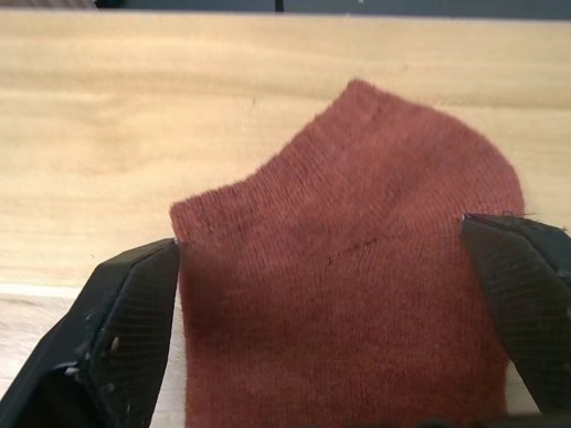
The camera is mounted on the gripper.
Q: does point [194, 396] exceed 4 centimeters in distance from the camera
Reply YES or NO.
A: YES
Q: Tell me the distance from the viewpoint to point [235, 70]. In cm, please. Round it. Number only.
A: 14
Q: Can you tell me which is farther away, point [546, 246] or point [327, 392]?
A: point [327, 392]
